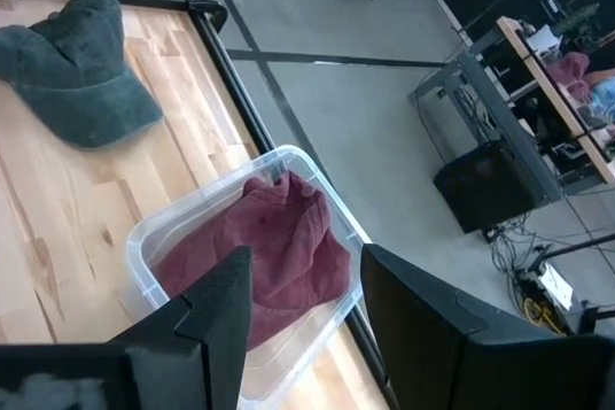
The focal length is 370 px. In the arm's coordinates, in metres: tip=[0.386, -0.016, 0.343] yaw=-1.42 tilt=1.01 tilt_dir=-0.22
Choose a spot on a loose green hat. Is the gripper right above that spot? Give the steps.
Loose green hat: pixel (75, 76)
Where the gripper would land: (112, 377)
Gap right in the picture: about -0.123 m
Gap up in the picture: about 0.311 m
Picture right, in the arm's axes = (cos(yaw), sin(yaw)) = (cos(-1.42), sin(-1.42)) = (0.150, -0.989)
Picture up, in the arm's axes = (-sin(yaw), cos(yaw)) = (0.989, 0.150)
Move = gap right * picture right + gap up * picture up = -0.123 * (0.150, -0.989) + 0.311 * (0.989, 0.150) = (0.289, 0.168) m
New position = tip + move = (0.386, -0.016) + (0.289, 0.168) = (0.675, 0.152) m
Distance to move = sqrt(0.289^2 + 0.168^2) = 0.334 m
Lined up (within 0.02 m)? 0.334 >= 0.02, so no
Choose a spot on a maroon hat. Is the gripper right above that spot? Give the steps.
Maroon hat: pixel (263, 255)
Where the gripper would land: (112, 377)
Gap right in the picture: about 0.104 m
Gap up in the picture: about 0.111 m
Picture right, in the arm's axes = (cos(yaw), sin(yaw)) = (cos(-1.42), sin(-1.42)) = (0.150, -0.989)
Picture up, in the arm's axes = (-sin(yaw), cos(yaw)) = (0.989, 0.150)
Move = gap right * picture right + gap up * picture up = 0.104 * (0.150, -0.989) + 0.111 * (0.989, 0.150) = (0.125, -0.086) m
New position = tip + move = (0.386, -0.016) + (0.125, -0.086) = (0.511, -0.102) m
Distance to move = sqrt(0.125^2 + (-0.086)^2) = 0.152 m
Lined up (within 0.02 m)? 0.152 >= 0.02, so no
